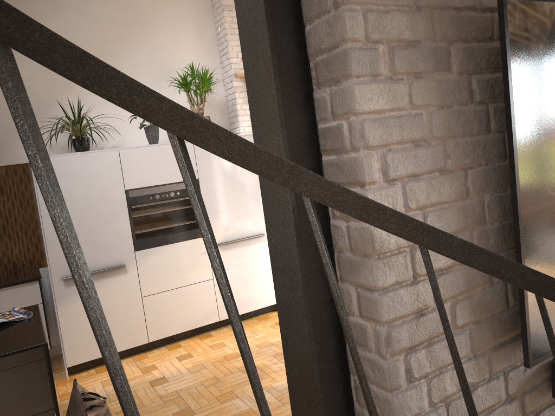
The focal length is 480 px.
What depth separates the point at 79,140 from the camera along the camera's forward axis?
462 centimetres

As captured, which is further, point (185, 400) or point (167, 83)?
point (167, 83)

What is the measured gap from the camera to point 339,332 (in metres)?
1.12

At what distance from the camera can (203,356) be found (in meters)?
4.39

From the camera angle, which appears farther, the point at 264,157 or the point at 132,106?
the point at 264,157

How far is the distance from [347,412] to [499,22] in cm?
94

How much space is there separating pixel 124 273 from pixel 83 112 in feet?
5.96

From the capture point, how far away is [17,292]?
168 inches

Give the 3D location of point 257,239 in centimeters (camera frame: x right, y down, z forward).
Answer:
(-22, 56, 523)

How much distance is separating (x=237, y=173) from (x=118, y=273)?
1.56 m

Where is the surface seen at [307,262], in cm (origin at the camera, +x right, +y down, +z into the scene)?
(7, 17, 108)

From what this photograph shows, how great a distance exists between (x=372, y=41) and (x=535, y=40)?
0.40 meters

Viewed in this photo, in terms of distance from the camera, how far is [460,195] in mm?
1087

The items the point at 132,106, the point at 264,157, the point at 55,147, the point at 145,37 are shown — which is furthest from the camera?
the point at 145,37

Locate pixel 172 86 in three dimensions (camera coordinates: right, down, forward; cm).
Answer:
(-122, -118, 560)

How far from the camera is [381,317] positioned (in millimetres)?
972

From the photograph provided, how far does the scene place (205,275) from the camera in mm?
4942

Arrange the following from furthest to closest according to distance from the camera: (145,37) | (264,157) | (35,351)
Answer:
(145,37) → (35,351) → (264,157)

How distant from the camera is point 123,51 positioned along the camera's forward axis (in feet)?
17.5

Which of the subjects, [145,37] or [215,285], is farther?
[145,37]

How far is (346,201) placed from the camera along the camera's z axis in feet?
2.78

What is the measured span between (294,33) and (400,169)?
1.25ft

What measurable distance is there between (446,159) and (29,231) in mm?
4796
